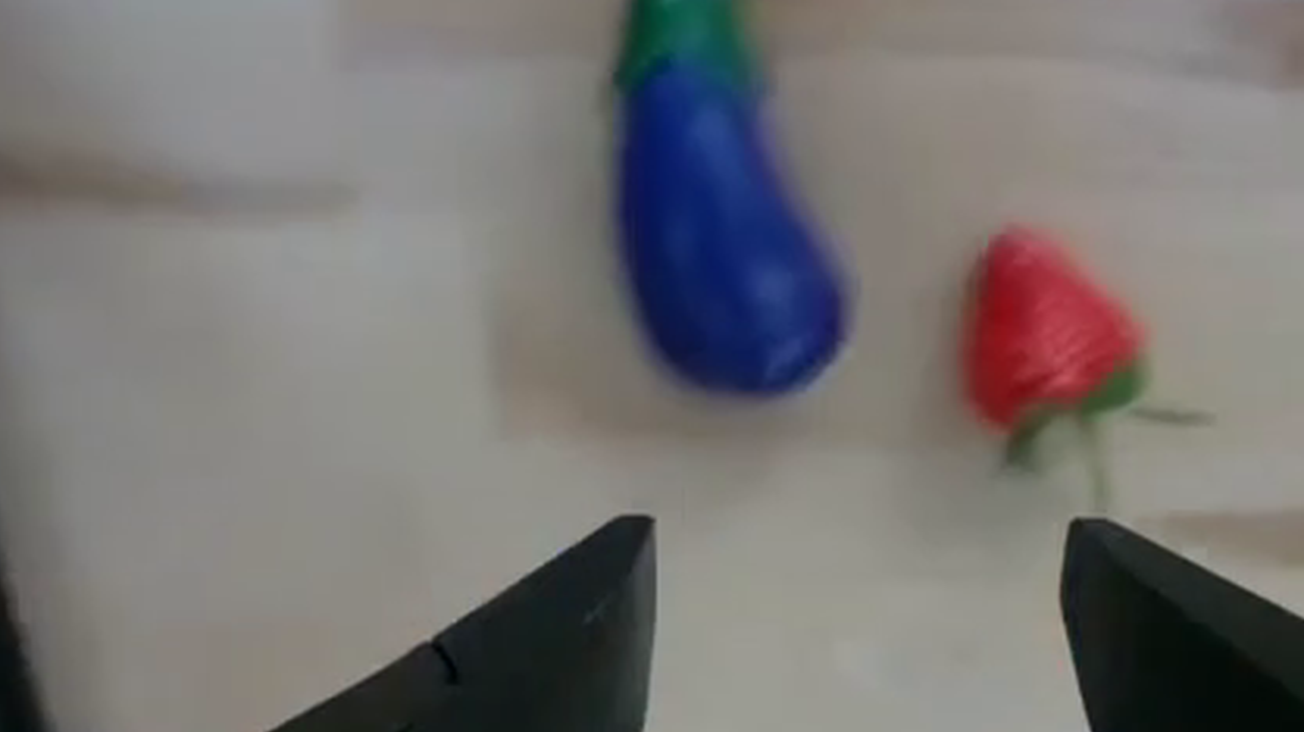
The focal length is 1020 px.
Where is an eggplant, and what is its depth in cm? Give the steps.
Position in the image: (736, 286)
Edge pixels: (621, 208), (774, 153)
Apparent size = √((774 − 621)² + (208 − 153)²) = 163 px
True size ≈ 2.6 cm
Depth = focal length × true size ÷ apparent size = 1020 × 2.6 ÷ 163 = 16.3 cm
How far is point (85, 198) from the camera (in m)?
0.188
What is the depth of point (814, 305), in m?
0.168
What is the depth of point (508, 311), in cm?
19.8
